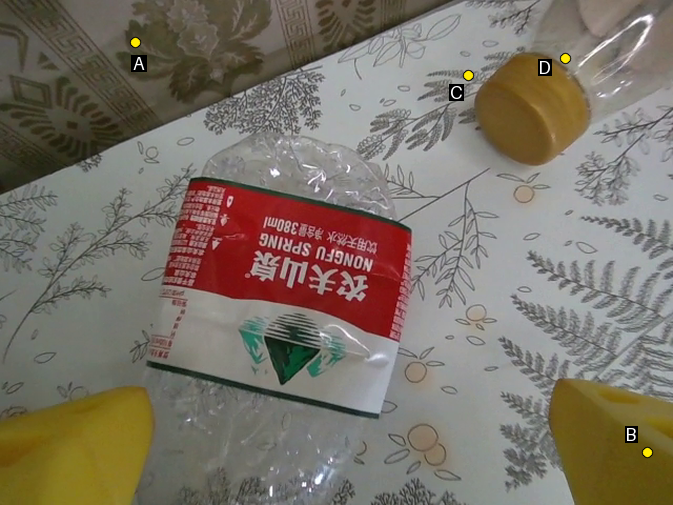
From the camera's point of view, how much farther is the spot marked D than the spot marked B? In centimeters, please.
7.9 centimetres
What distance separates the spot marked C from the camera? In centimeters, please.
19.1 centimetres
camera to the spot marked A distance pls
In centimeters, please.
16.7 centimetres
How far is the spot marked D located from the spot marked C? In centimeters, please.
5.4 centimetres
